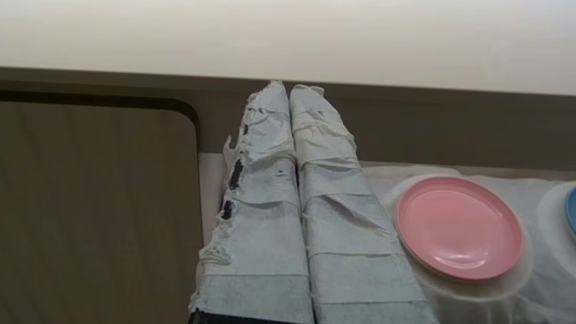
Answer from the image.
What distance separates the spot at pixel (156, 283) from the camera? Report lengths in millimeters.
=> 637 mm or so.
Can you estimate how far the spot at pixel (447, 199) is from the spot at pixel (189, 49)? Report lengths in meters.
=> I get 0.590 m.
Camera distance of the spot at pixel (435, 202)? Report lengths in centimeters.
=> I'd say 87.1 cm.
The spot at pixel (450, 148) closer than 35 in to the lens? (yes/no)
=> Yes
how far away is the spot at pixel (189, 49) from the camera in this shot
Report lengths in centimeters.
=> Close to 43.9 cm.
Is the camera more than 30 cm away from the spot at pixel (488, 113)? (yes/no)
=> Yes
